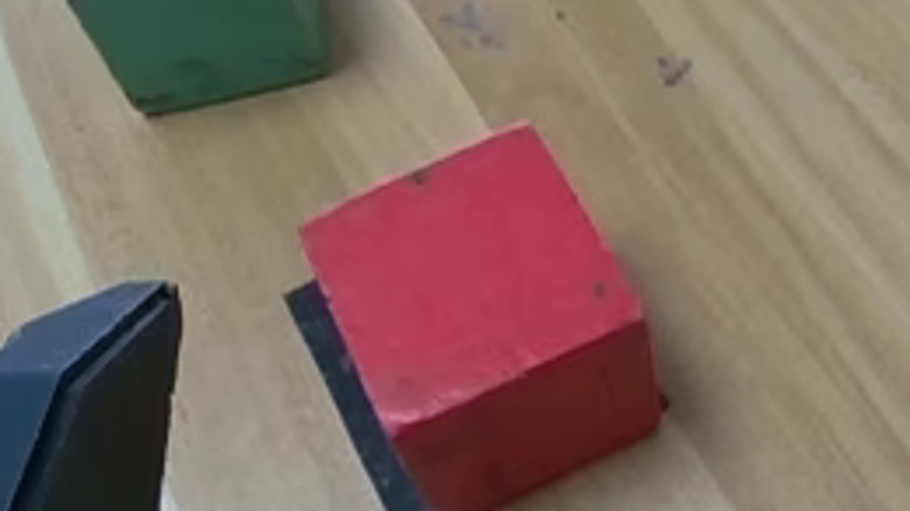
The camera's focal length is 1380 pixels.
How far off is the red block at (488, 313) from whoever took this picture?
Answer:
It's 0.203 metres away.
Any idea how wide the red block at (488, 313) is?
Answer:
Around 0.041 metres, I'd say.
